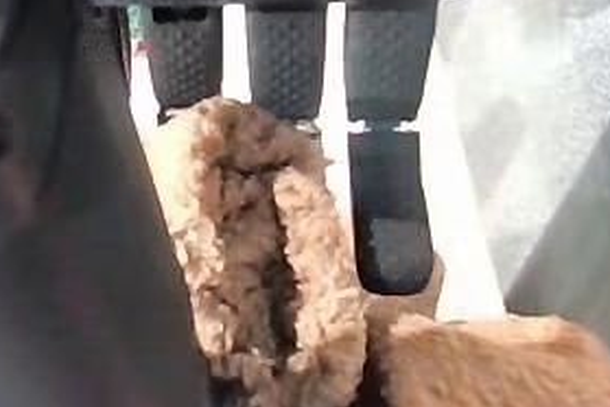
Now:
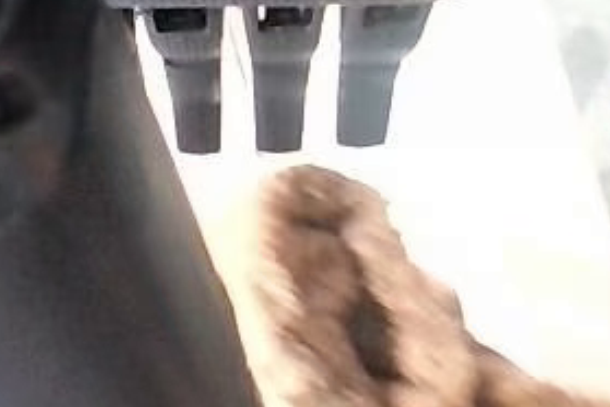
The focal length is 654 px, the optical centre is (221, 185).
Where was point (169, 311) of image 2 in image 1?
on the gripper
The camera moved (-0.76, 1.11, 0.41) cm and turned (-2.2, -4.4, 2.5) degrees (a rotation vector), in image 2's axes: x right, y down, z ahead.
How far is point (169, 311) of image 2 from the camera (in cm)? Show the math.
In image 1: it moves with the camera, so can't triangulate
Depth ≈ 7.7 cm
